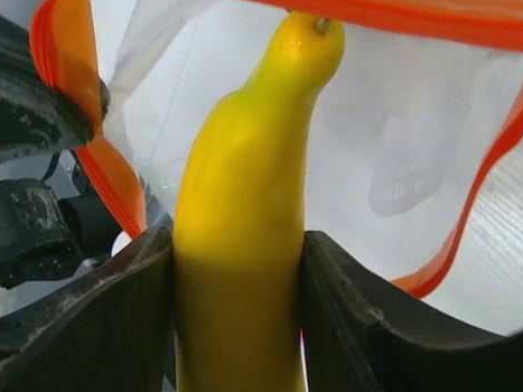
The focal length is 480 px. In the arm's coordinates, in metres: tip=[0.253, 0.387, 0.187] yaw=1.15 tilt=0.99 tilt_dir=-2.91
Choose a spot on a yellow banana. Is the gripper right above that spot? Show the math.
Yellow banana: at (249, 232)
Going straight down, the gripper lands at: (450, 174)
Gap right in the image ~ 0.027 m, after correcting for the viewing angle (in raw pixels, the point is left of the landing spot)
Gap up in the image ~ 0.010 m, after correcting for the viewing angle (in raw pixels, the point is below the landing spot)
Image right, in the arm's axes = (cos(yaw), sin(yaw)) = (cos(1.15), sin(1.15)) = (0.408, 0.913)
Image up, in the arm's axes = (-sin(yaw), cos(yaw)) = (-0.913, 0.408)
Move = gap right * image right + gap up * image up = 0.027 * (0.408, 0.913) + 0.010 * (-0.913, 0.408) = (0.002, 0.029) m
Target = tip + move = (0.253, 0.387) + (0.002, 0.029) = (0.255, 0.416) m
Distance to move = sqrt(0.002**2 + 0.029**2) = 0.029 m
Lined up (within 0.02 m)? 0.029 >= 0.02, so no
